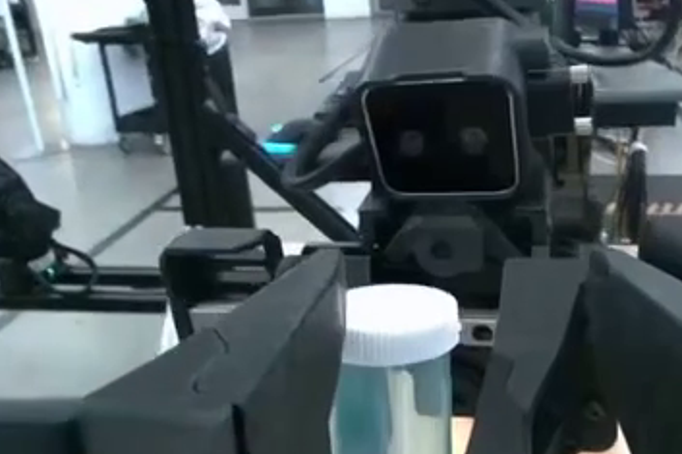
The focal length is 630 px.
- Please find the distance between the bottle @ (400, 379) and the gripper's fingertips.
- ~21 millimeters.
